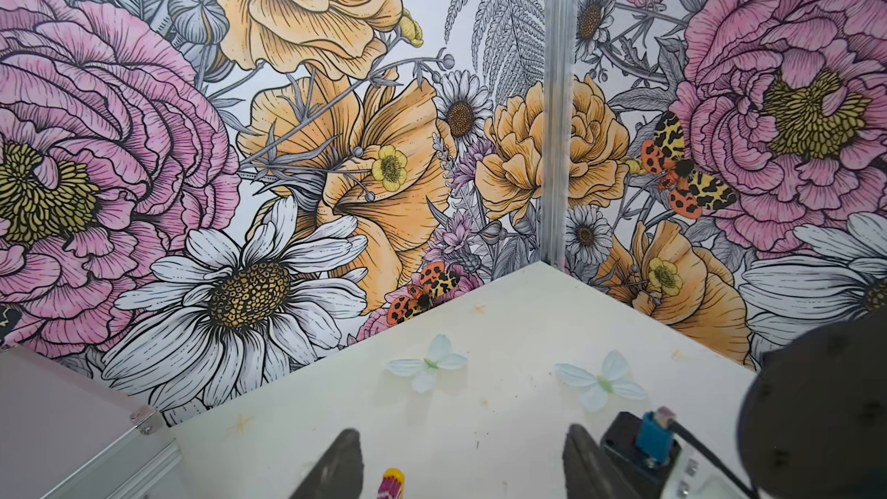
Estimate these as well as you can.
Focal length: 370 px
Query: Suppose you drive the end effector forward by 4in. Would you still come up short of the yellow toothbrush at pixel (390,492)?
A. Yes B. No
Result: B
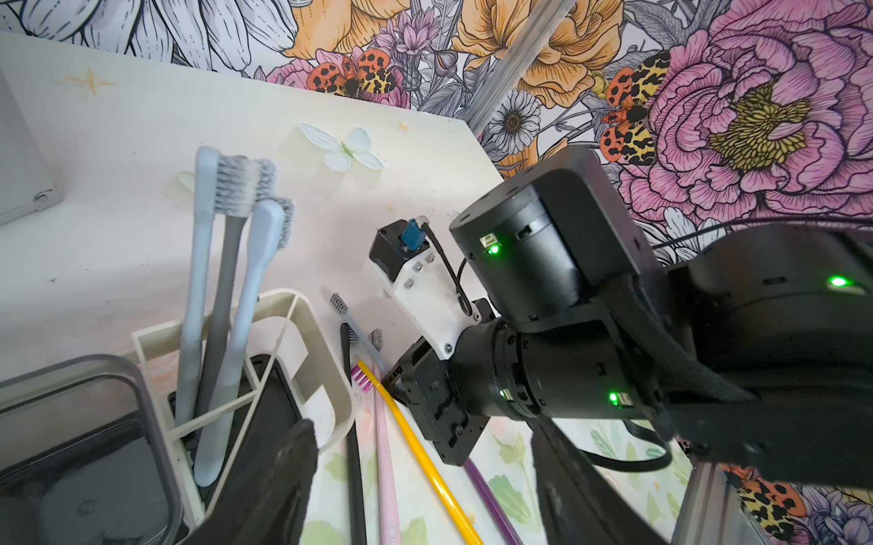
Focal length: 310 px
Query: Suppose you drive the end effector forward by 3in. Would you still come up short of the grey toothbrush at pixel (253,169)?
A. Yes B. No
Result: B
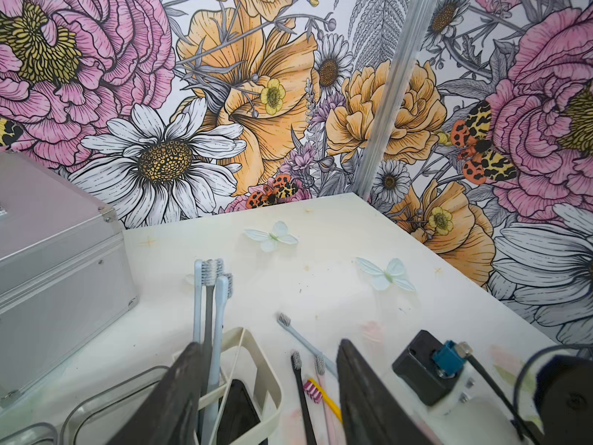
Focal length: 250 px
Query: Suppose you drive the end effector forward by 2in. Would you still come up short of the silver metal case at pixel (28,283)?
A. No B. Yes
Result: B
